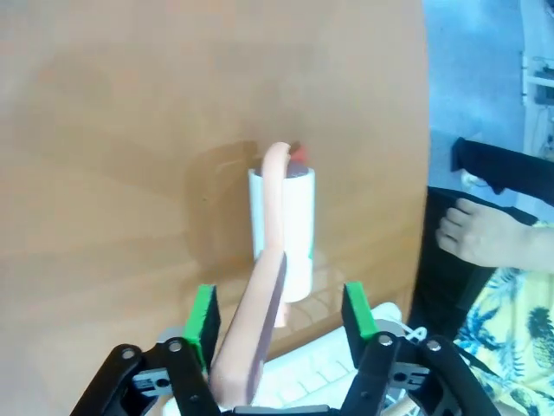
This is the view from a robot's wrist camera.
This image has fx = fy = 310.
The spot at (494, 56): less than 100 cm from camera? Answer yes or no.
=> No
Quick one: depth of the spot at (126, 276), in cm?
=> Around 21.1 cm
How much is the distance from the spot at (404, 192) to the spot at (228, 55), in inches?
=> Around 9.1 in
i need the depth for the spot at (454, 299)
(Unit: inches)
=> Around 18.4 in
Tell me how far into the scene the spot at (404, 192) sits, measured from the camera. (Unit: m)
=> Around 0.324 m
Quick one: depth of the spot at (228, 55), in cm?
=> Around 19.3 cm
